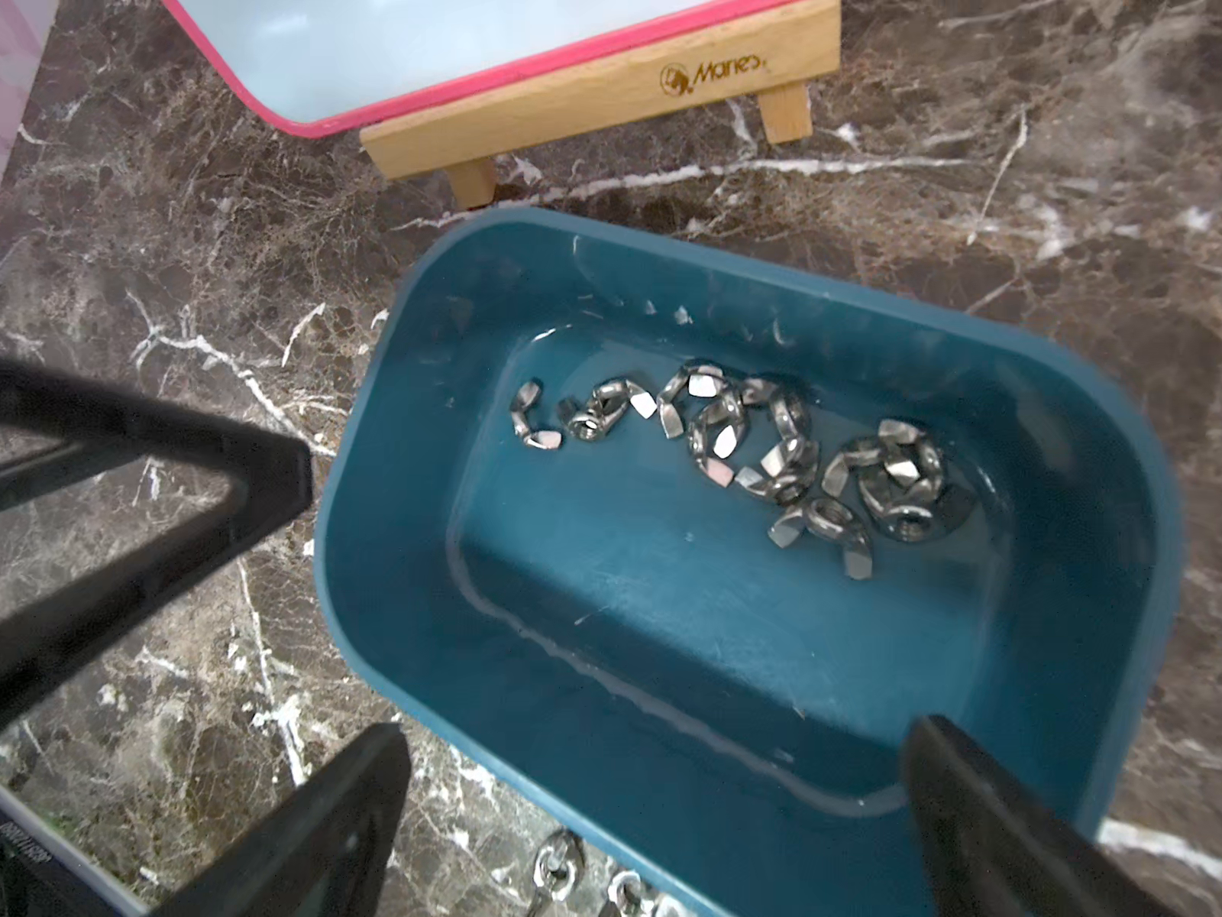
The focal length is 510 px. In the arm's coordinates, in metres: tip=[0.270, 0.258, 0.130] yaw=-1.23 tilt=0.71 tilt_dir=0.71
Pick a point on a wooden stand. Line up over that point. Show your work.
Wooden stand: at (771, 49)
Where the gripper would land: (735, 653)
Offset right in the image: about 0.025 m
Offset up in the image: about 0.191 m
Image right, in the arm's axes = (cos(yaw), sin(yaw)) = (cos(-1.23), sin(-1.23)) = (0.334, -0.942)
Image up, in the arm's axes = (-sin(yaw), cos(yaw)) = (0.942, 0.334)
Move = offset right * image right + offset up * image up = 0.025 * (0.334, -0.942) + 0.191 * (0.942, 0.334) = (0.188, 0.040) m
Goal = tip + move = (0.270, 0.258) + (0.188, 0.040) = (0.458, 0.298) m
Distance to move = sqrt(0.188^2 + 0.040^2) = 0.192 m
Lined up already (within 0.02 m)? 0.192 >= 0.02, so no
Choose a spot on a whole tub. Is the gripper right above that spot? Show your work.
Whole tub: at (568, 600)
Where the gripper would land: (735, 653)
Offset right in the image: about -0.071 m
Offset up in the image: about 0.017 m
Image right, in the arm's axes = (cos(yaw), sin(yaw)) = (cos(-1.23), sin(-1.23)) = (0.334, -0.942)
Image up, in the arm's axes = (-sin(yaw), cos(yaw)) = (0.942, 0.334)
Move = offset right * image right + offset up * image up = -0.071 * (0.334, -0.942) + 0.017 * (0.942, 0.334) = (-0.008, 0.073) m
Goal = tip + move = (0.270, 0.258) + (-0.008, 0.073) = (0.262, 0.331) m
Distance to move = sqrt((-0.008)^2 + 0.073^2) = 0.073 m
Lined up (within 0.02 m)? 0.073 >= 0.02, so no
